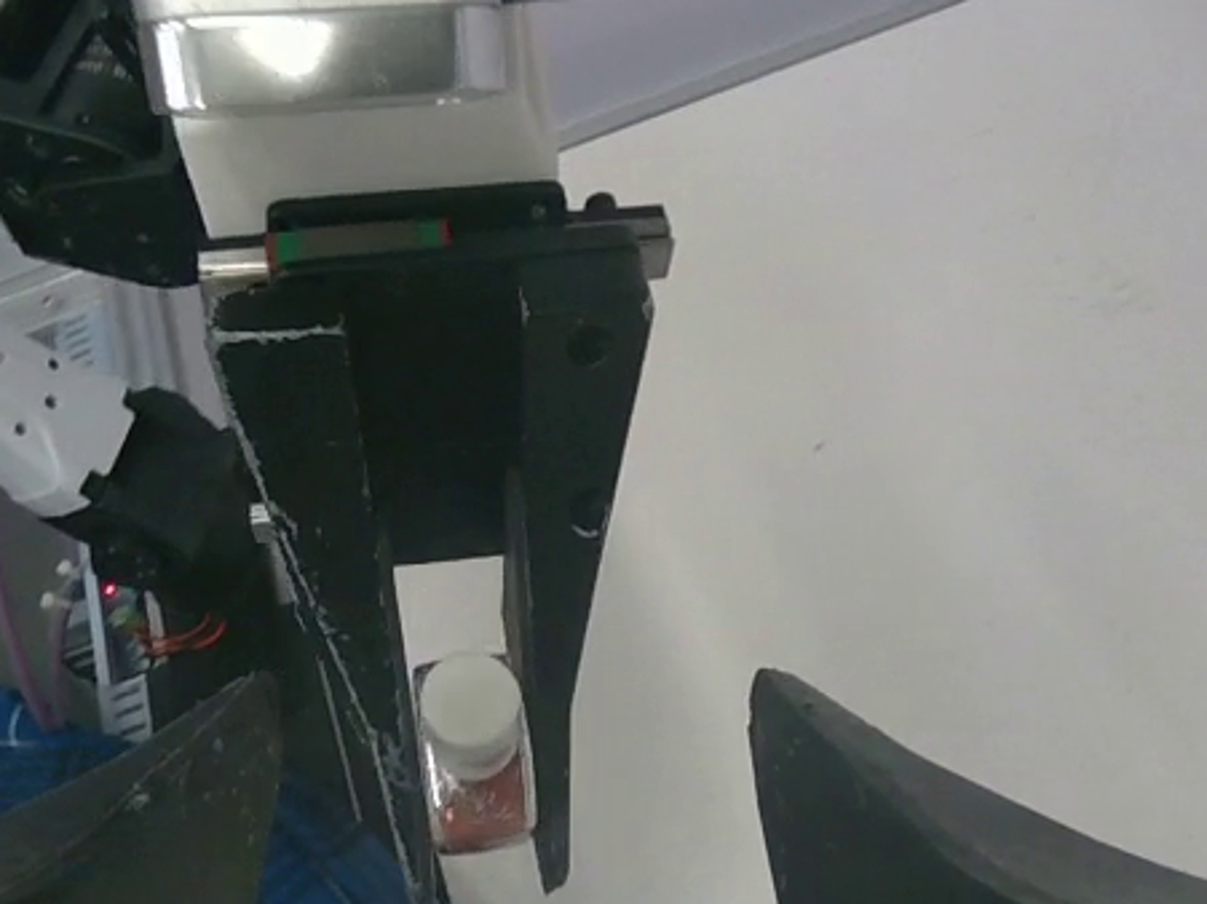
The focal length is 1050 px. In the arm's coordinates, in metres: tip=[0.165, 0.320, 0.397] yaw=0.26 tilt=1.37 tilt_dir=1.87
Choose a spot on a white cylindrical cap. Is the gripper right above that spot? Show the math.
White cylindrical cap: at (472, 696)
Spot straight below the gripper: (533, 739)
Offset right in the picture ≈ -0.009 m
Offset up in the picture ≈ 0.006 m
Picture right, in the arm's axes = (cos(yaw), sin(yaw)) = (cos(0.26), sin(0.26)) = (0.966, 0.257)
Picture up, in the arm's axes = (-sin(yaw), cos(yaw)) = (-0.257, 0.966)
Move = offset right × picture right + offset up × picture up = -0.009 × (0.966, 0.257) + 0.006 × (-0.257, 0.966) = (-0.010, 0.003) m
New position = tip + move = (0.165, 0.320) + (-0.010, 0.003) = (0.155, 0.323) m
Length of the move = √((-0.010)² + 0.003²) = 0.010 m
Lined up (within 0.02 m)? 0.010 < 0.02, so yes
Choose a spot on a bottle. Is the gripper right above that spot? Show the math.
Bottle: at (477, 758)
Spot straight below the gripper: (533, 739)
Offset right in the picture ≈ -0.010 m
Offset up in the picture ≈ 0.000 m
Picture right, in the arm's axes = (cos(yaw), sin(yaw)) = (cos(0.26), sin(0.26)) = (0.966, 0.257)
Picture up, in the arm's axes = (-sin(yaw), cos(yaw)) = (-0.257, 0.966)
Move = offset right × picture right + offset up × picture up = -0.010 × (0.966, 0.257) + 0.000 × (-0.257, 0.966) = (-0.010, -0.003) m
New position = tip + move = (0.165, 0.320) + (-0.010, -0.003) = (0.155, 0.317) m
Length of the move = √((-0.010)² + (-0.003)²) = 0.010 m
Lined up (within 0.02 m)? 0.010 < 0.02, so yes
